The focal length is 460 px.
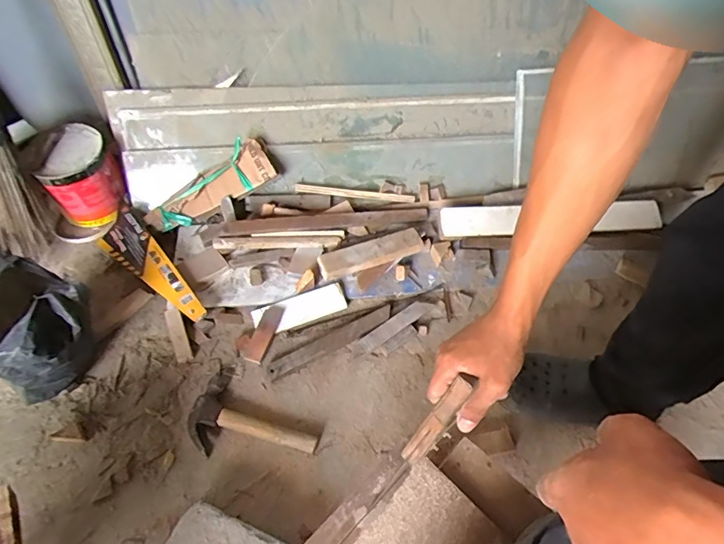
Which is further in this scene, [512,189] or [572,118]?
[512,189]

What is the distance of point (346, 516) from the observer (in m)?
0.505

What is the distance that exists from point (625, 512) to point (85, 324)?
78.3 cm

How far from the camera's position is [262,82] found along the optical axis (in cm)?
97.8

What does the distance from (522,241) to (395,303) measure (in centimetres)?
52.8

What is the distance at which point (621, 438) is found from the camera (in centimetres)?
22.4

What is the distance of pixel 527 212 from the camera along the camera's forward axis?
406 mm

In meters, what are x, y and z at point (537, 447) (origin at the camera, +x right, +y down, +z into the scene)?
(0.299, 0.299, 0.787)

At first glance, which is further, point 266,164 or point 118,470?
point 266,164

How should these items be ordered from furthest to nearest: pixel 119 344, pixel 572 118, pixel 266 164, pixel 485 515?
pixel 266 164
pixel 119 344
pixel 485 515
pixel 572 118

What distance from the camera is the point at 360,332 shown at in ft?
2.861

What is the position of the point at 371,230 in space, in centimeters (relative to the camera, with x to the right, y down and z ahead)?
(2.0, -9.1, 101.3)

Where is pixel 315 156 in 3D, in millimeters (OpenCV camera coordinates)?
(-102, -254, 1016)

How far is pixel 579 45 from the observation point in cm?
33.1

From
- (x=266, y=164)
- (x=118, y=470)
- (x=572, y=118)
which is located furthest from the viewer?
(x=266, y=164)

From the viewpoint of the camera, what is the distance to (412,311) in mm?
900

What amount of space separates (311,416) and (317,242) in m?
0.356

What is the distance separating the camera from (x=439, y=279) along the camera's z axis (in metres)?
0.969

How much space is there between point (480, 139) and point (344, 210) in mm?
355

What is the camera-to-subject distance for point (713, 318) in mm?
533

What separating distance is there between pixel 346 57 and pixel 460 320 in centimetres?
58.6

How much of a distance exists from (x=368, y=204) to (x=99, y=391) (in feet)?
2.105
